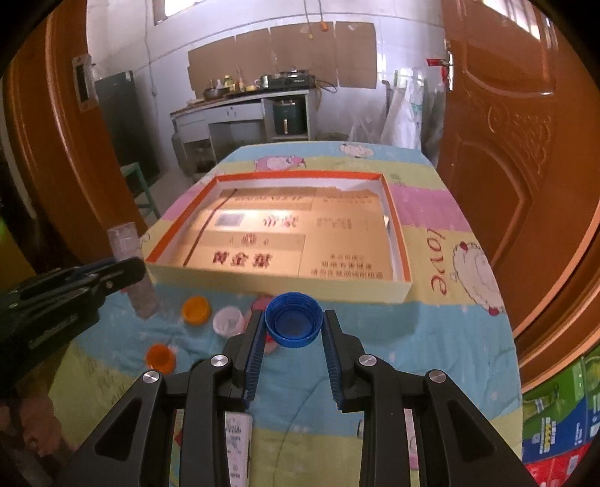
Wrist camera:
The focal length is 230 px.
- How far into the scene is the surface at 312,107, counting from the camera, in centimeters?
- 144.4 centimeters
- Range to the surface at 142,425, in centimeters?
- 3.9 centimeters
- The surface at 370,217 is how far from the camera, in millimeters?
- 302 millimeters
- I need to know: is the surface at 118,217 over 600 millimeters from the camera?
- no
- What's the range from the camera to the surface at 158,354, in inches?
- 7.1 inches
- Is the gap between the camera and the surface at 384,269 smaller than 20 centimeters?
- no
